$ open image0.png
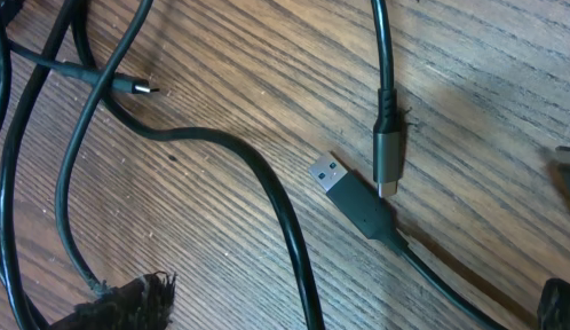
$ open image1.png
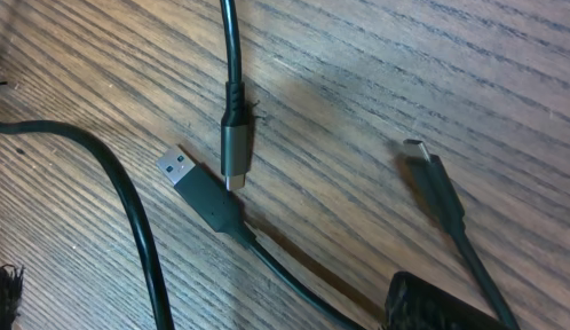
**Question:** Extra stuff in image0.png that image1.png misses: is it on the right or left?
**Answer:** left

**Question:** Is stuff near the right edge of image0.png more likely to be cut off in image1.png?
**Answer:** no

